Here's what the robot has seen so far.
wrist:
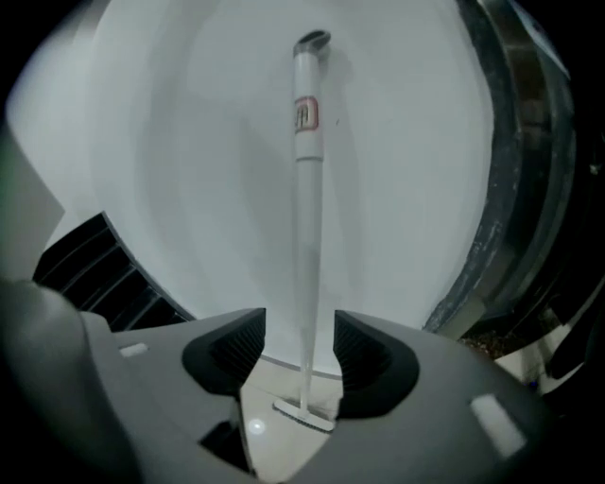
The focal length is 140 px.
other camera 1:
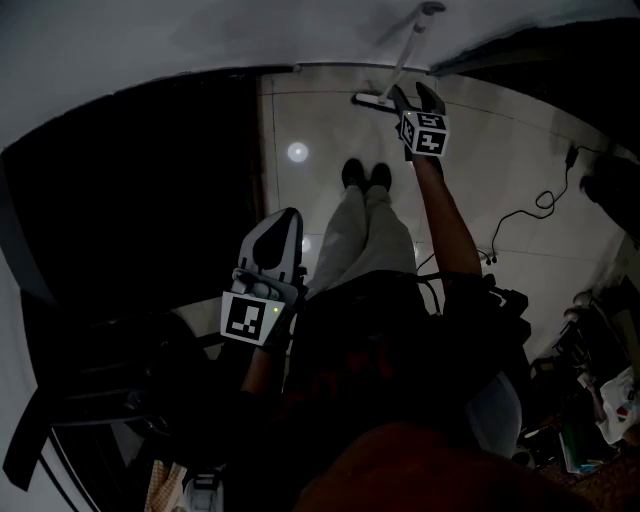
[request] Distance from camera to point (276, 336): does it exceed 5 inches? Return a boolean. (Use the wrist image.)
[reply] true
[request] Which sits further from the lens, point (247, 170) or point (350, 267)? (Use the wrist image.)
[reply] point (350, 267)
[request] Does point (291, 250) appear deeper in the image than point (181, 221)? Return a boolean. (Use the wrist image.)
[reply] false
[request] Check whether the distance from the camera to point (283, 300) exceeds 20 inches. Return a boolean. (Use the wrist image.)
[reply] false
